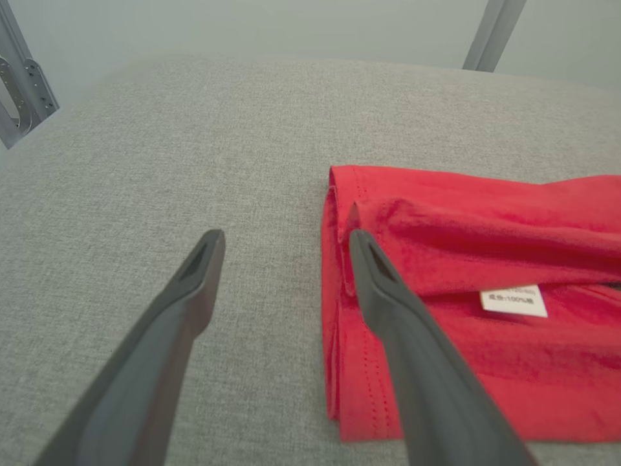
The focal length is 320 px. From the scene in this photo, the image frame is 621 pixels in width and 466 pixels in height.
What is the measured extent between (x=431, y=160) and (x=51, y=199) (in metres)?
0.26

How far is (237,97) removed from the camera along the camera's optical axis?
0.929ft

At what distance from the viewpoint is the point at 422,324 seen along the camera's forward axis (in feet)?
0.24

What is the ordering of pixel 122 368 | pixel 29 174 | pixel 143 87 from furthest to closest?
1. pixel 143 87
2. pixel 29 174
3. pixel 122 368

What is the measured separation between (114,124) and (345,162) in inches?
7.72

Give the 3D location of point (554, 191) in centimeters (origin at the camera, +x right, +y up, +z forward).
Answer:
(14.8, 2.6, 20.2)

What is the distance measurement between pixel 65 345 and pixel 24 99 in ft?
2.87

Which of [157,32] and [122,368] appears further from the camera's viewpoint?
[157,32]

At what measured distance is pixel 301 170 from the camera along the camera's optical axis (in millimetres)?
215

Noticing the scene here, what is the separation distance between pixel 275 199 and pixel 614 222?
18.9 centimetres

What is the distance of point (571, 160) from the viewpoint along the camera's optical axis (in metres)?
0.25

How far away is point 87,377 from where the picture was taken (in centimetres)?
12.5

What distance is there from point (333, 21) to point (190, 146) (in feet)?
1.78

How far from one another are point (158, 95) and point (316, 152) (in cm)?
17.7

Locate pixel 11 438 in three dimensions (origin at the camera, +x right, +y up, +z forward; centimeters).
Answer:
(-11.8, -8.2, 10.9)

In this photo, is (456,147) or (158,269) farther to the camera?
(456,147)

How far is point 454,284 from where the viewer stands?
0.474ft

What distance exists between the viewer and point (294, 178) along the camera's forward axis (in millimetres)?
209

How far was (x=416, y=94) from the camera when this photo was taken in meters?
0.31

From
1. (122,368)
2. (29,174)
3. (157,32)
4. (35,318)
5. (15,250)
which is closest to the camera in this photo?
(122,368)

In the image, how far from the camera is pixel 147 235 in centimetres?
17.0

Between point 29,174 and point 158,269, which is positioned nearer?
point 158,269

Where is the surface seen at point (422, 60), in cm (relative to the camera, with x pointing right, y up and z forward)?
(23.3, 36.1, 66.8)
